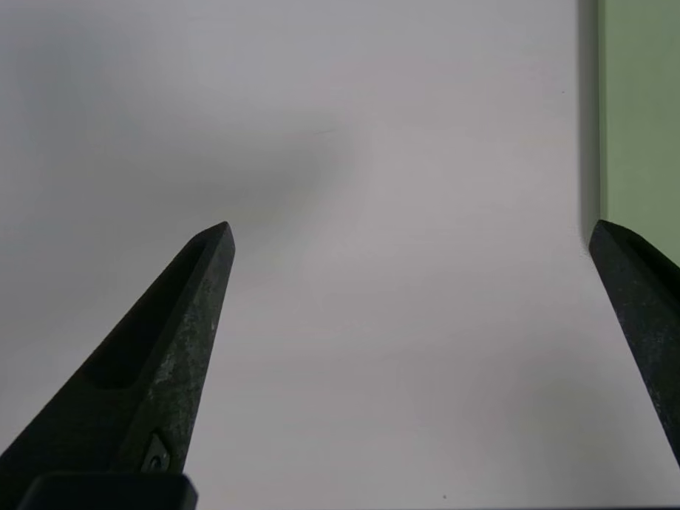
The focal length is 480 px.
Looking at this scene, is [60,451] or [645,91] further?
[645,91]

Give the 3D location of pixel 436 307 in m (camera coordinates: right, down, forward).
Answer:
(0.055, 0.030, 0.266)

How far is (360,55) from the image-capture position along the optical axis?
0.257 m

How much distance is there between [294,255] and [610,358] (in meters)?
0.191

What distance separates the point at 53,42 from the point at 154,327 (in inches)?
9.78

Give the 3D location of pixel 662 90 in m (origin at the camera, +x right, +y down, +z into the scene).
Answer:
(0.180, -0.092, 0.250)

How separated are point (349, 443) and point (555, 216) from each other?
6.87 inches

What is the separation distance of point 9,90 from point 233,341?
0.597 feet

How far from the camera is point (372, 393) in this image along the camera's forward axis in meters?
0.272

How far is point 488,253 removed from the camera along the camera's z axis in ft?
0.862

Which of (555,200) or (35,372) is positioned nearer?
(555,200)

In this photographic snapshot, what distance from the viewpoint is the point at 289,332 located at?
0.271 meters

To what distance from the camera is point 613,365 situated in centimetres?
26.5

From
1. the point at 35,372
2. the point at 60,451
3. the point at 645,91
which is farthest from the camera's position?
the point at 35,372

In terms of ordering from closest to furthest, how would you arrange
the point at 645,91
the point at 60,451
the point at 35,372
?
the point at 60,451, the point at 645,91, the point at 35,372

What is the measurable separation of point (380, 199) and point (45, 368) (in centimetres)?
21.1

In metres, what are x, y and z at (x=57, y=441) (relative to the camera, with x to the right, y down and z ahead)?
(-0.039, 0.026, 0.068)

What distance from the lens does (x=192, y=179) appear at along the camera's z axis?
10.50 inches

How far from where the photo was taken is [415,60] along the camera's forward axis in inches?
10.09

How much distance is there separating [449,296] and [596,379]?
99 millimetres

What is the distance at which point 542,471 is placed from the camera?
272 millimetres

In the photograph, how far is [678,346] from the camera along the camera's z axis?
8.3 centimetres

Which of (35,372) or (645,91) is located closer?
(645,91)
